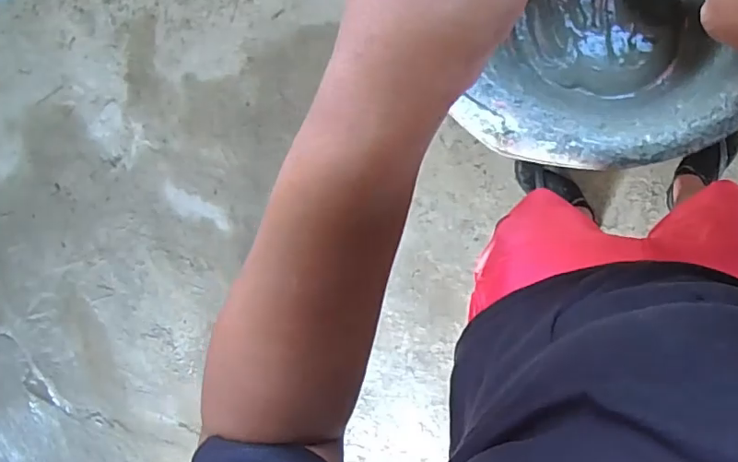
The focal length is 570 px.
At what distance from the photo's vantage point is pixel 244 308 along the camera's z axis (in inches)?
10.58

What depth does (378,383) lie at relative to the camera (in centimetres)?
147.5

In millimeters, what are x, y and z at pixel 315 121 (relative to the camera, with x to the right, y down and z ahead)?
(-21, -40, 207)

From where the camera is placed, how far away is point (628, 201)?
1.193 m

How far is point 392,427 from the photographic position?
1.500 m

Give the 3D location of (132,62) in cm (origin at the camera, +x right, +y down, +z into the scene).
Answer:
(-70.4, -47.3, 147.5)

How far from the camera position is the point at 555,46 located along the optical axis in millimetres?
517

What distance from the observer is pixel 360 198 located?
20.6 cm

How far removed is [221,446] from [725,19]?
0.340m

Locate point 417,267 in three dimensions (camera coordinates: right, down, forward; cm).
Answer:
(11.9, 8.9, 139.1)

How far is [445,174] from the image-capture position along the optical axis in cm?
131.4

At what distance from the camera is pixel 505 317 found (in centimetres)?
46.7

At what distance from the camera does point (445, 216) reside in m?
1.333

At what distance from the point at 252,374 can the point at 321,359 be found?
0.037m
